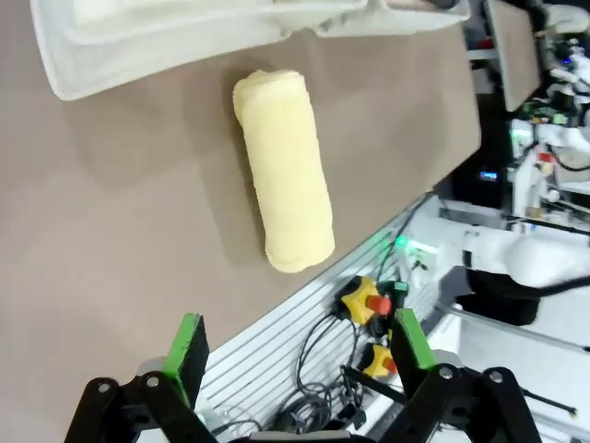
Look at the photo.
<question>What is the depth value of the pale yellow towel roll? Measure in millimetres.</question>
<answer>304 millimeters.</answer>
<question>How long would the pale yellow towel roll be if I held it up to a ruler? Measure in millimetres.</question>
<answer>206 millimeters.</answer>
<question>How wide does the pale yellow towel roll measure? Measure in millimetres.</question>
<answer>69 millimeters.</answer>
